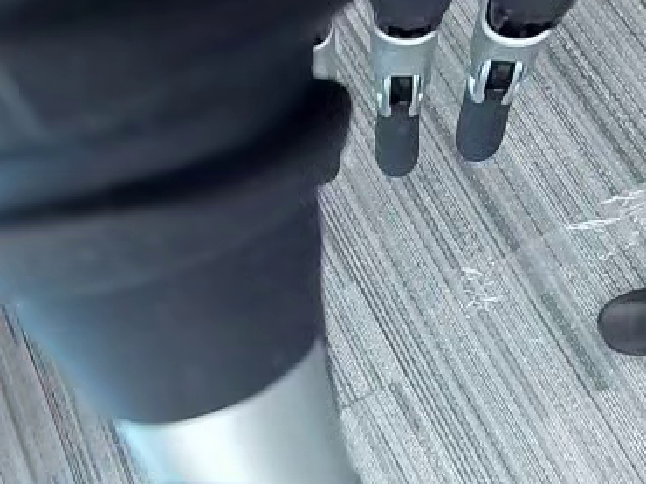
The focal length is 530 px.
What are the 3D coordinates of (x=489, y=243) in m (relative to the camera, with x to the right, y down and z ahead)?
(0.191, 0.002, 0.601)

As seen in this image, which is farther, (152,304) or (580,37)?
(580,37)

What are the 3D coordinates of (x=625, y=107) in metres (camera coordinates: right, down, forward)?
(0.311, -0.138, 0.542)

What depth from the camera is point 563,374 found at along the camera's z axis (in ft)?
1.829

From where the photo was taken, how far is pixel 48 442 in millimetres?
1018

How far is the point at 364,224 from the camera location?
680 mm

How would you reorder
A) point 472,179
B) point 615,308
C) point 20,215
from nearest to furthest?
point 20,215
point 615,308
point 472,179

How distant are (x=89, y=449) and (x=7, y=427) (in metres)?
0.272

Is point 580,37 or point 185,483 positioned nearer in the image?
point 185,483

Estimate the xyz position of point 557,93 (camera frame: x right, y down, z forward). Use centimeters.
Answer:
(25.5, -16.0, 57.5)

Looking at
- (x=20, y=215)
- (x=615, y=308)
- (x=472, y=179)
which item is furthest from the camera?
(x=472, y=179)

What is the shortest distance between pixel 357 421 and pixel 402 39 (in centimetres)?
60.6

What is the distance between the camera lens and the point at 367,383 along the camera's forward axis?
669 mm

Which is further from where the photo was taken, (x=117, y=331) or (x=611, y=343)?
(x=611, y=343)

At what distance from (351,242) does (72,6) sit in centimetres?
65.1

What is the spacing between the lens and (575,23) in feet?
1.875

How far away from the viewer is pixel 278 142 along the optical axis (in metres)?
0.049

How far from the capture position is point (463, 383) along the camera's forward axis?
60.9cm

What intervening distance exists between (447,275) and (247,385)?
0.596 meters

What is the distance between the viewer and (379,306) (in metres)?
0.664

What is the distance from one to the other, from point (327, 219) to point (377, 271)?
101 mm

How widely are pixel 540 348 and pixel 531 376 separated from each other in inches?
1.29

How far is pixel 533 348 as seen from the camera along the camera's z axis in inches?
22.60
